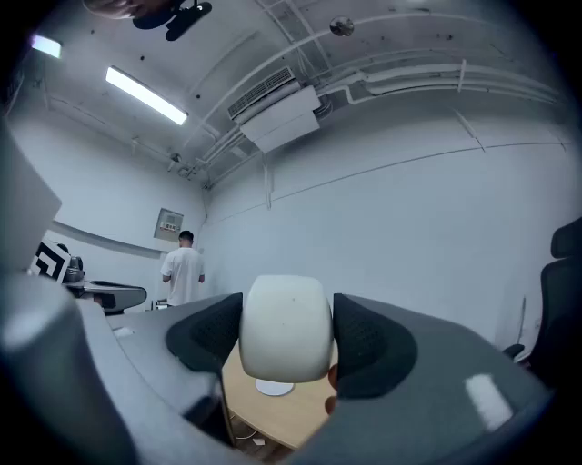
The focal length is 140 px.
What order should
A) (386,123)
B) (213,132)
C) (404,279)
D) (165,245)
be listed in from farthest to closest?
(165,245) → (213,132) → (386,123) → (404,279)

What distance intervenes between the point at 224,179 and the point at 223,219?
893 millimetres

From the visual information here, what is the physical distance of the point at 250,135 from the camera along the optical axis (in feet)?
4.595

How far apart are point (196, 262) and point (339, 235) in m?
1.486

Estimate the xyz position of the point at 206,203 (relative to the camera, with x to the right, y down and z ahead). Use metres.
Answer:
(-1.707, -0.552, 2.528)

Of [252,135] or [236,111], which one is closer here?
[236,111]

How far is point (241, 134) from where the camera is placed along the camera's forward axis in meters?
1.588

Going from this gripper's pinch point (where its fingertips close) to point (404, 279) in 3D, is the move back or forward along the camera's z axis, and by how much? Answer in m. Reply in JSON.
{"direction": "forward", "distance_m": 0.704}

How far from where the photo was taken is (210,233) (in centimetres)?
223.8

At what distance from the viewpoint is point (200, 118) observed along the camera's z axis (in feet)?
4.164

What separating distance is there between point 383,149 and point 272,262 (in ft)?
5.355

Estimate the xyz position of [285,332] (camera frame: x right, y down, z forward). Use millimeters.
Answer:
(-3, 57, 67)

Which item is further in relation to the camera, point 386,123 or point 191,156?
point 191,156

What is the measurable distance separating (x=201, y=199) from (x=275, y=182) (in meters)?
1.723

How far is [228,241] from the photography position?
1903 millimetres

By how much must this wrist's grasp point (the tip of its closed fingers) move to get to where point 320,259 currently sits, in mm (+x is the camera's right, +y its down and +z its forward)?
(269, 197, 1076)

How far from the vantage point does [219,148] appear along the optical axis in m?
1.733

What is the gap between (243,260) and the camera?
1658 millimetres

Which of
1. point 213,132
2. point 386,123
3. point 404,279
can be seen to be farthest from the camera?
point 213,132

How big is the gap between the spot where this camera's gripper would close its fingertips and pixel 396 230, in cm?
116.2

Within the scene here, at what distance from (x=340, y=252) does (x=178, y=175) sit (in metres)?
2.929

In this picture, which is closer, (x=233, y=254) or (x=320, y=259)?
(x=320, y=259)

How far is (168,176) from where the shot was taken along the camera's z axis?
1885 mm

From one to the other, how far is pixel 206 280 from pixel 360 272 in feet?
7.326

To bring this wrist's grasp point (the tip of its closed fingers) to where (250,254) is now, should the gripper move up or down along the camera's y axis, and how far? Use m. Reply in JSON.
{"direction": "down", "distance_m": 0.236}

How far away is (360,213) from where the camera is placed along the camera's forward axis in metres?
1.096

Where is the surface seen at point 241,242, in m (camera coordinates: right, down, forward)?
(-0.650, 0.158, 1.751)
